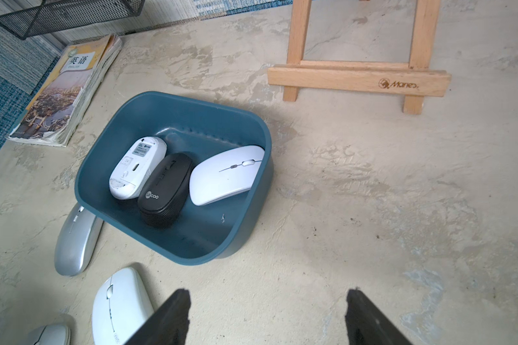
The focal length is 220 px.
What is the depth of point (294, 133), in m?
0.301
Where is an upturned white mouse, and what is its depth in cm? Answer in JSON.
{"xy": [137, 167], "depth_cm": 30.5}
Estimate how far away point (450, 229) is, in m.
0.213
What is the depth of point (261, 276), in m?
0.243
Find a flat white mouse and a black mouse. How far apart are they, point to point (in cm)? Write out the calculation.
Flat white mouse: pixel (225, 175), depth: about 27.0 cm
Black mouse: pixel (164, 189), depth: about 28.3 cm
Gap in the image plane: about 8.4 cm
Depth gap = 28.3 - 27.0 = 1.3 cm
Straight-line distance = sqrt(gap in the image plane^2 + depth gap^2) = sqrt(8.4^2 + 1.3^2) = 8.5 cm
